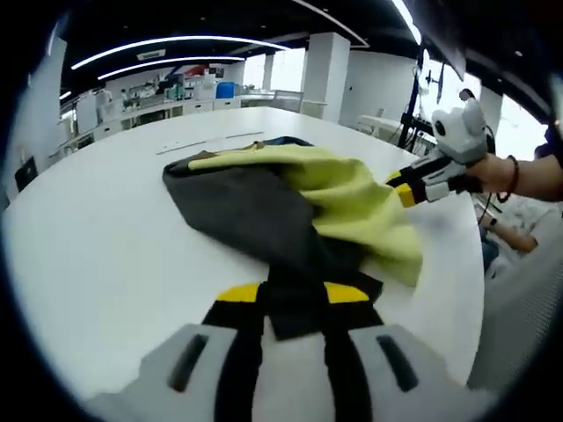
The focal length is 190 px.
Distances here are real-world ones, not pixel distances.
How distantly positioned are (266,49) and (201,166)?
7.01 meters

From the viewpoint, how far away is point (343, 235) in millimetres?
149

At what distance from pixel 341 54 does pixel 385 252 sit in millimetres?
5033

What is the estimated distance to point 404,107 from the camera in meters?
3.48

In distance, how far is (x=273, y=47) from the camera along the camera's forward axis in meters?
4.49

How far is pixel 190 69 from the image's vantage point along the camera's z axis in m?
4.36

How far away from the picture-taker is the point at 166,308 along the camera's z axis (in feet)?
0.32

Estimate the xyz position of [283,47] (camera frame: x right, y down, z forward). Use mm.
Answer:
(-188, -5101, 4316)

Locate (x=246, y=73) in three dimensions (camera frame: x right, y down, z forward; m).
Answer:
(-1.584, -4.949, 5.439)

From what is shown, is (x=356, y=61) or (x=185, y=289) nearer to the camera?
(x=185, y=289)

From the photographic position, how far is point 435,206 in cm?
26.1

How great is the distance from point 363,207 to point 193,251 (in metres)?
0.16

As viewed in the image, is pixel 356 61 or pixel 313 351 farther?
pixel 356 61

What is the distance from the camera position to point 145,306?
9.1 cm

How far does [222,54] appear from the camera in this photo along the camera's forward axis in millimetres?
4694

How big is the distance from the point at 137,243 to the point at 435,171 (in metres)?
0.36
